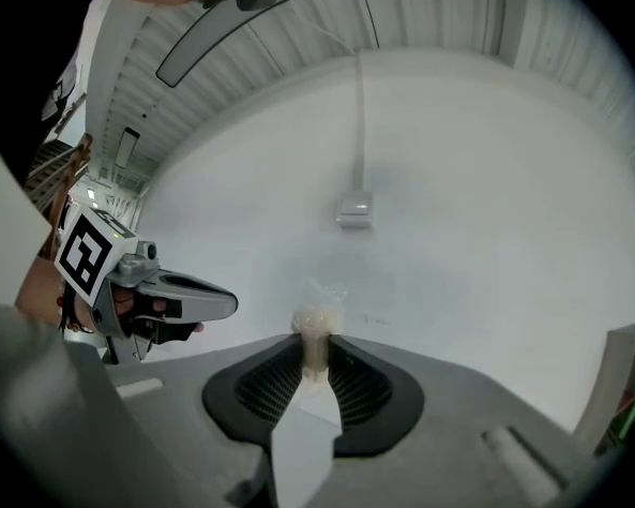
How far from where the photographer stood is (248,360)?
6.3 cm

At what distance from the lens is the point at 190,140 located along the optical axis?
1.213m

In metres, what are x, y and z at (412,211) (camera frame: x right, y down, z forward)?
(0.235, -0.105, 0.357)

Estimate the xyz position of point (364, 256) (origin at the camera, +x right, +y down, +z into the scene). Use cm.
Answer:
(11.5, 0.6, 38.4)

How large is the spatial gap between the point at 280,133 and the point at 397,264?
0.702 meters

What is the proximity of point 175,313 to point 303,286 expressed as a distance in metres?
0.332

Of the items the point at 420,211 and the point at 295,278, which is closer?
the point at 420,211

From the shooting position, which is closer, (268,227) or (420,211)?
(420,211)

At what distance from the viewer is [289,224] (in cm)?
48.4

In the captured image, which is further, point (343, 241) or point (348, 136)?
point (348, 136)

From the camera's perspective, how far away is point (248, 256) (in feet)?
1.724

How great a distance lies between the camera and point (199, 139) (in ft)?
3.482

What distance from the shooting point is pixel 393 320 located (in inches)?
13.07

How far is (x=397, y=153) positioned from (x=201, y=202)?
92.4 cm

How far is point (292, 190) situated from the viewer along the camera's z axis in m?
0.507

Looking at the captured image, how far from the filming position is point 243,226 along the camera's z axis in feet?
1.846

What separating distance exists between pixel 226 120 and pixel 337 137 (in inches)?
41.86

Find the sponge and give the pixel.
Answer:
[314,326]
